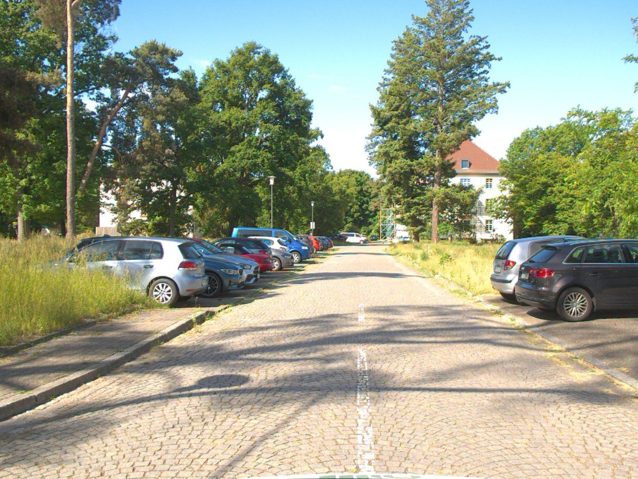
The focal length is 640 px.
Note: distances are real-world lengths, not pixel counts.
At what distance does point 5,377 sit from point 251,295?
10.5 metres

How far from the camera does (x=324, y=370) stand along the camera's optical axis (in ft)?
24.5

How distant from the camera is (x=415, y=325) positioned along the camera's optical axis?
11359 millimetres

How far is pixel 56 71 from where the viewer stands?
1407cm

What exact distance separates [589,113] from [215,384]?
15315 millimetres

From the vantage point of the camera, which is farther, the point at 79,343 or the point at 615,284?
the point at 615,284

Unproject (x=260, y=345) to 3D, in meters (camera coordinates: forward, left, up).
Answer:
(9.42, 0.85, -1.47)

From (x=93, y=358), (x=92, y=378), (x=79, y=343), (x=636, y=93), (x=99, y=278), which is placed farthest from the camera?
(x=636, y=93)

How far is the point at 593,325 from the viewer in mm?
11154

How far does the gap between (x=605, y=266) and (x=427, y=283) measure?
33.2 ft

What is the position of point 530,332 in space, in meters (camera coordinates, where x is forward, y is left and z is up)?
(11.10, -3.67, -1.53)

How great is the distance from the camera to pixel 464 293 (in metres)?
18.1

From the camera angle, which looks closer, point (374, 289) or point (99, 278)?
point (99, 278)

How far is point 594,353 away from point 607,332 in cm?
176

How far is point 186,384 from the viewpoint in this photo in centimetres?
717

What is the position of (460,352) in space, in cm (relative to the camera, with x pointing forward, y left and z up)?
(869, -192, -146)

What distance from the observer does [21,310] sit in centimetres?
921

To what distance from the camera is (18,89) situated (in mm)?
14669

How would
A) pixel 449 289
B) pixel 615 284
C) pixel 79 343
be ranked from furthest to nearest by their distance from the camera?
pixel 449 289
pixel 615 284
pixel 79 343

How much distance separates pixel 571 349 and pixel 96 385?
6.50 metres

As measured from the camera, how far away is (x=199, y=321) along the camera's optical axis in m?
11.9

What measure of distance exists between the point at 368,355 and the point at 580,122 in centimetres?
1265
